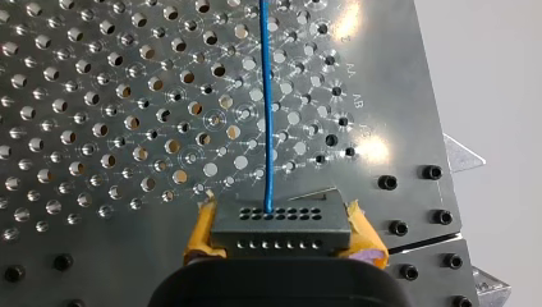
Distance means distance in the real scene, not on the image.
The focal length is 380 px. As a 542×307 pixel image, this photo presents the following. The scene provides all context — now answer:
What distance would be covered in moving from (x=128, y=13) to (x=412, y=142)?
19.7cm

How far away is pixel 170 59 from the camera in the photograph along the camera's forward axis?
0.791 ft

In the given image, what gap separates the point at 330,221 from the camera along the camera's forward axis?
112mm

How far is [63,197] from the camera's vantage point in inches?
9.48

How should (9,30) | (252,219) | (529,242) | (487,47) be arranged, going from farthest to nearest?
(529,242) → (487,47) → (9,30) → (252,219)

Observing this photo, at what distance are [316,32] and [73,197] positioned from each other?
0.184m

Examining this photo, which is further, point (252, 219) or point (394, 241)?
point (394, 241)

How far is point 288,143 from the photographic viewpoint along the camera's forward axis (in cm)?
24.7

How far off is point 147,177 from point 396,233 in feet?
0.538

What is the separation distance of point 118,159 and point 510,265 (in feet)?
0.946

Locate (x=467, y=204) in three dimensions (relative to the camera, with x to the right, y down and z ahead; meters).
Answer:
(0.138, 0.028, 0.274)

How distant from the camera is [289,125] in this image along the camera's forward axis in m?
0.246

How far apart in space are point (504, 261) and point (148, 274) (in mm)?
254

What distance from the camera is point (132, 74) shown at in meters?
0.241

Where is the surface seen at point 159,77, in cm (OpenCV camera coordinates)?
(-7.1, -5.4, 24.1)

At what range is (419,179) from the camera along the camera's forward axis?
252 mm

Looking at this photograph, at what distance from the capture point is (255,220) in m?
0.114

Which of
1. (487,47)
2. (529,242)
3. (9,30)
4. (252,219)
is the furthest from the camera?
(529,242)

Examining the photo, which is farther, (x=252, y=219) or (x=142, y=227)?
(x=142, y=227)

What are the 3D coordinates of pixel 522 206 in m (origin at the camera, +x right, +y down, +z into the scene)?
(0.180, 0.030, 0.278)

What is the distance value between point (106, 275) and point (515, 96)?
0.980ft

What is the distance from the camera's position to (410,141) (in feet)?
0.823

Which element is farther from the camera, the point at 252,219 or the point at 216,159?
the point at 216,159
